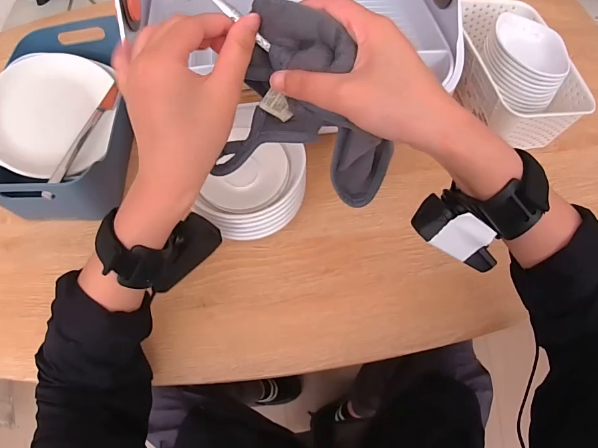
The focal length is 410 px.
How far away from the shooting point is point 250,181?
36.2cm

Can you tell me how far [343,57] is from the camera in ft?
0.77

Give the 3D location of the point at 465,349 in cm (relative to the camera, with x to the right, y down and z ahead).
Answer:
(31.1, 23.8, 69.8)

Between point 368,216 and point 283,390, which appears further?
point 283,390

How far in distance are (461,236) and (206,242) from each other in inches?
7.39

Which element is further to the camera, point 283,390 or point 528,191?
point 283,390

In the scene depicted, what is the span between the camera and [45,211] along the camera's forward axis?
1.147 feet

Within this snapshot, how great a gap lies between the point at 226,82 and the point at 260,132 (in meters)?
0.06

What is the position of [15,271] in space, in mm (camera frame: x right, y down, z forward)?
(-314, 61, 378)

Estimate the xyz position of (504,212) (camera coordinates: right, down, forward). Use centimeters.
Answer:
(13.0, -0.5, 23.7)

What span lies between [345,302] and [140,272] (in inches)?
7.80

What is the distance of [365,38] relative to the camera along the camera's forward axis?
0.23 metres

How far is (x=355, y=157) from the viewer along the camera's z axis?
0.34 meters

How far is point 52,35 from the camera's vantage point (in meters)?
0.43

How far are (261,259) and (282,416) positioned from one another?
2.685ft

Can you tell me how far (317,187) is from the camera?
43.0cm

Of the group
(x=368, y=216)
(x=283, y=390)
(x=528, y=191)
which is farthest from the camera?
(x=283, y=390)

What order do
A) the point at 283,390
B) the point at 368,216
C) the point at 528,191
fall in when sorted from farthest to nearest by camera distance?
the point at 283,390
the point at 368,216
the point at 528,191

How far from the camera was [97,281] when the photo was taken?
0.881 feet

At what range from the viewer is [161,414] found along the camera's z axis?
58.4 cm

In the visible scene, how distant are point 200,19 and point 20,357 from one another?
387 mm

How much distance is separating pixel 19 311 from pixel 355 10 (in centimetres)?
43.1
